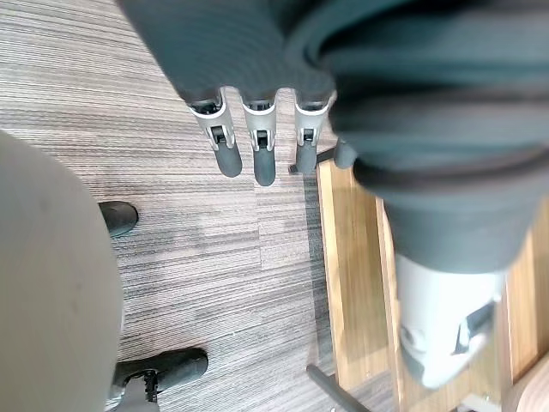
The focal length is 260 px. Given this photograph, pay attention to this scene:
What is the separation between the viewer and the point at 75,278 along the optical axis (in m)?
0.129

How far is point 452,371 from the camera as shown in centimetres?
6.8

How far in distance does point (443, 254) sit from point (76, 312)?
15.5 cm

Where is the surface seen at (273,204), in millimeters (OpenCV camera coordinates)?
(-22, -18, 626)

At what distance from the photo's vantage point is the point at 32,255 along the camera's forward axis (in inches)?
4.39

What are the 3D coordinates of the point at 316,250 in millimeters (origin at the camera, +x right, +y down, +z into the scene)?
(89, 100, 680)

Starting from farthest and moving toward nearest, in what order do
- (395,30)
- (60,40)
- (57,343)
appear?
(60,40)
(57,343)
(395,30)

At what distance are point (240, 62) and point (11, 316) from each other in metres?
0.123

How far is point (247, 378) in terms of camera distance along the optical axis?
586 mm

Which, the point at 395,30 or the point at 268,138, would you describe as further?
the point at 268,138

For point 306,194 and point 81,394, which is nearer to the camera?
point 81,394

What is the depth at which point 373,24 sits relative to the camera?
44 millimetres

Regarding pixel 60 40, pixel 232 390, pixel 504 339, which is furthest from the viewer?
pixel 232 390

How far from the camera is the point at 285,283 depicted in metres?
0.637

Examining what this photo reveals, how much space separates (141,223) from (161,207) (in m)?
0.046

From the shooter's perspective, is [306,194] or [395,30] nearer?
[395,30]

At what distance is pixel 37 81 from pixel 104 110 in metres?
0.100

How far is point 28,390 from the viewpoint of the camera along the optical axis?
0.307 ft

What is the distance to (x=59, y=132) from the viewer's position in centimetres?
43.9

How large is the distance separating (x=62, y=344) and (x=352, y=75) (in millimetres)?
152

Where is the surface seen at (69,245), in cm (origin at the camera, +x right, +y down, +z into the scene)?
(-10.9, 1.7, 13.3)

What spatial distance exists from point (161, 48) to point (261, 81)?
2.6 cm

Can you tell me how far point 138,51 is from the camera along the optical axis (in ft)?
1.624
